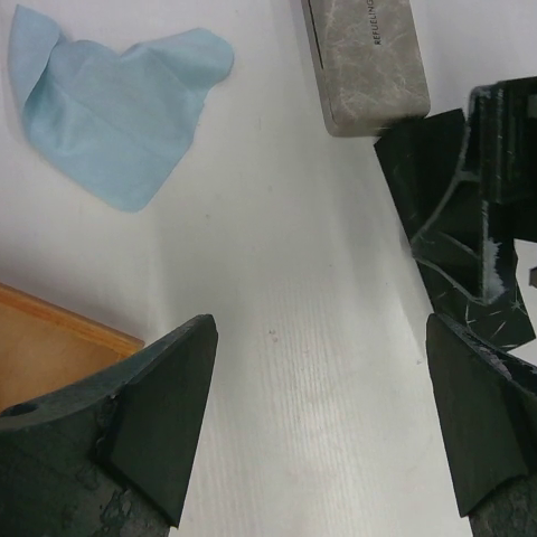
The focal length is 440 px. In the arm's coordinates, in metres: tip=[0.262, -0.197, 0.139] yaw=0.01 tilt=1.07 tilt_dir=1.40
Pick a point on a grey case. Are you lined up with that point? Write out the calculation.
Grey case: at (365, 41)
Spot straight below the gripper: (255, 331)
Error right in the picture ≈ 0.060 m
Error up in the picture ≈ 0.182 m
Picture right, in the arm's axes = (cos(yaw), sin(yaw)) = (cos(0.01), sin(0.01)) = (1.000, 0.010)
Picture up, in the arm's axes = (-sin(yaw), cos(yaw)) = (-0.010, 1.000)
Move = error right × picture right + error up × picture up = 0.060 × (1.000, 0.010) + 0.182 × (-0.010, 1.000) = (0.058, 0.183) m
Goal = tip + move = (0.262, -0.197) + (0.058, 0.183) = (0.320, -0.014) m
Length of the move = √(0.058² + 0.183²) = 0.192 m
Lined up (within 0.02 m)? 0.192 ≥ 0.02, so no
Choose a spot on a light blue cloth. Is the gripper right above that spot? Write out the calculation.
Light blue cloth: at (113, 118)
Spot straight below the gripper: (255, 331)
Error right in the picture ≈ -0.086 m
Error up in the picture ≈ 0.120 m
Picture right, in the arm's axes = (cos(yaw), sin(yaw)) = (cos(0.01), sin(0.01)) = (1.000, 0.010)
Picture up, in the arm's axes = (-sin(yaw), cos(yaw)) = (-0.010, 1.000)
Move = error right × picture right + error up × picture up = -0.086 × (1.000, 0.010) + 0.120 × (-0.010, 1.000) = (-0.087, 0.119) m
Goal = tip + move = (0.262, -0.197) + (-0.087, 0.119) = (0.175, -0.078) m
Length of the move = √((-0.087)² + 0.119²) = 0.147 m
Lined up (within 0.02 m)? 0.147 ≥ 0.02, so no
